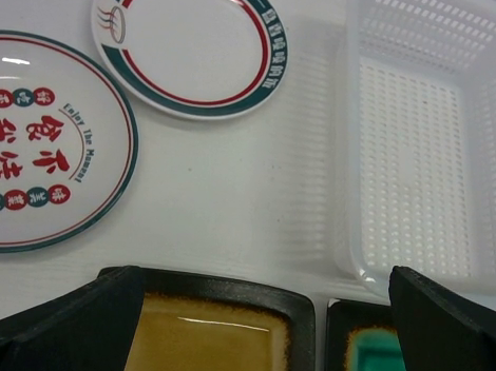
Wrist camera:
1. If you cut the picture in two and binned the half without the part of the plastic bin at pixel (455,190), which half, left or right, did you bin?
left
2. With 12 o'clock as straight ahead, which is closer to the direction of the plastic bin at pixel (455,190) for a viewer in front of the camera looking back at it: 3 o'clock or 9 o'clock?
9 o'clock
